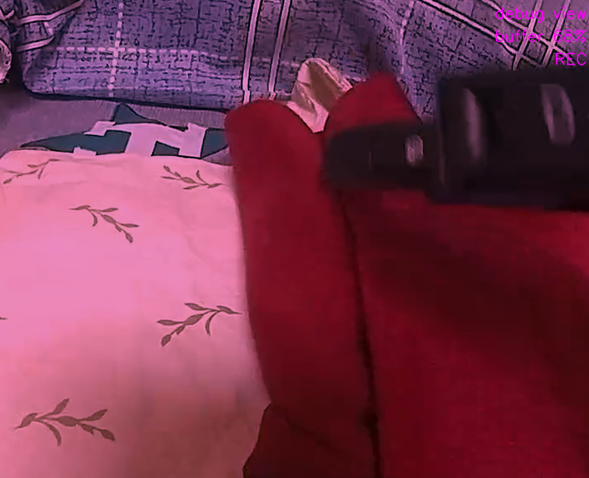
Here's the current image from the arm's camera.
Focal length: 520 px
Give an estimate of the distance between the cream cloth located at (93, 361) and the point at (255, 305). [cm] about 4.9 centimeters
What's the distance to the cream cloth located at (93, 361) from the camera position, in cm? about 13.5 centimeters
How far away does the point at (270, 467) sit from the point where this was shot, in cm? about 11.6 centimeters
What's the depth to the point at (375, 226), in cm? about 15.6 centimeters
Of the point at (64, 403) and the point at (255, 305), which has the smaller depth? the point at (64, 403)
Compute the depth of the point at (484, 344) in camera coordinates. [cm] about 13.8 centimeters
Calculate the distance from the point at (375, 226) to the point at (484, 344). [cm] about 4.7 centimeters
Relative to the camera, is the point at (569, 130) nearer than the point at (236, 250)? yes
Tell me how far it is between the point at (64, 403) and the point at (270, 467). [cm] about 5.9 centimeters
